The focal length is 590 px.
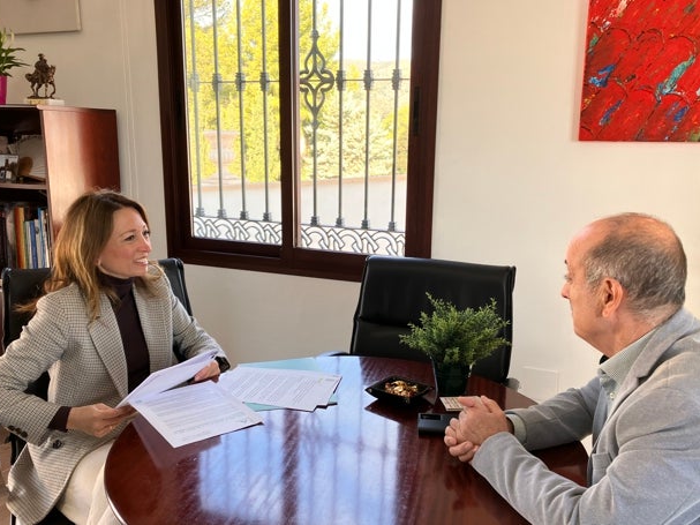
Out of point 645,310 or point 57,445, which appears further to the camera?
point 57,445

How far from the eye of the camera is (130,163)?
2995mm

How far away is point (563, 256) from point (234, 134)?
1.64 metres

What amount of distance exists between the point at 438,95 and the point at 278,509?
1862 mm

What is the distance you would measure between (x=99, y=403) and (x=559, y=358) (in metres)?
1.77

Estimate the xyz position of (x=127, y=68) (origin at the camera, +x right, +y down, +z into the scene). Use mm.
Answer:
(-1095, -953, 2895)

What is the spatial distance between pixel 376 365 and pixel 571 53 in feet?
4.66

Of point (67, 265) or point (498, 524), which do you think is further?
point (67, 265)

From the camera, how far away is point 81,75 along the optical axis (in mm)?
2998

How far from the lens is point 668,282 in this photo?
0.95 meters

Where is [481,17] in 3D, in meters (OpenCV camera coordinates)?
(0.52, -0.96, 2.30)

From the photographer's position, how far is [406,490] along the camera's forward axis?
1.07 metres

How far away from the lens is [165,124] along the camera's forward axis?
288cm

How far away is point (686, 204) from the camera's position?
7.14 ft

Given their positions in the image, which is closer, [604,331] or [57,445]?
[604,331]

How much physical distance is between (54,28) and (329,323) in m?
2.03

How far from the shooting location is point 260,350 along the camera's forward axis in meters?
2.96

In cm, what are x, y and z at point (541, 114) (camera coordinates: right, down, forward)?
(75, -58, 229)

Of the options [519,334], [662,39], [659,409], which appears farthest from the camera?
[519,334]

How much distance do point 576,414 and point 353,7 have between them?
6.50ft

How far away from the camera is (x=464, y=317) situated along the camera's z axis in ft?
4.60

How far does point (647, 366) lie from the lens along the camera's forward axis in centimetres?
94

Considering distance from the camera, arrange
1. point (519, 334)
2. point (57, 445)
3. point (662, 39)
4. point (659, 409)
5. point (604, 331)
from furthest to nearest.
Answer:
point (519, 334)
point (662, 39)
point (57, 445)
point (604, 331)
point (659, 409)
